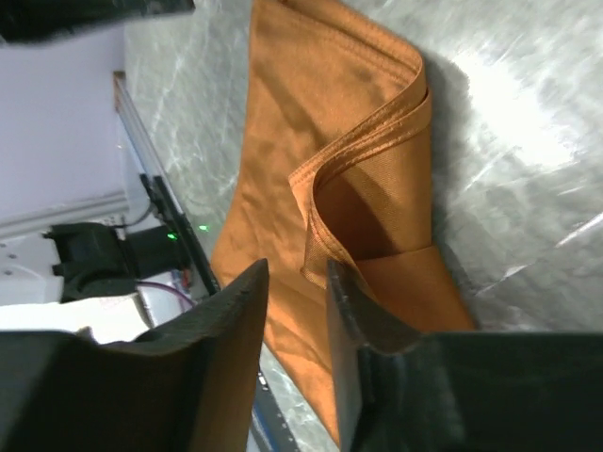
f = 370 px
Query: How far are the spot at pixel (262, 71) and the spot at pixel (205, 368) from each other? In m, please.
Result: 0.207 m.
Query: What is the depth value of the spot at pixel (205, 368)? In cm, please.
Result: 6.5 cm.
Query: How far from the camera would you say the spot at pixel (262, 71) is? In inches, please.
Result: 9.1 in.
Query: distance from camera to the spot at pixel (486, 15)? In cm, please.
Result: 12.4 cm.
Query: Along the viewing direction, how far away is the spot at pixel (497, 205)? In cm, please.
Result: 13.8 cm.
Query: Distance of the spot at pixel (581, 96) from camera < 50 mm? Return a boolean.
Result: False
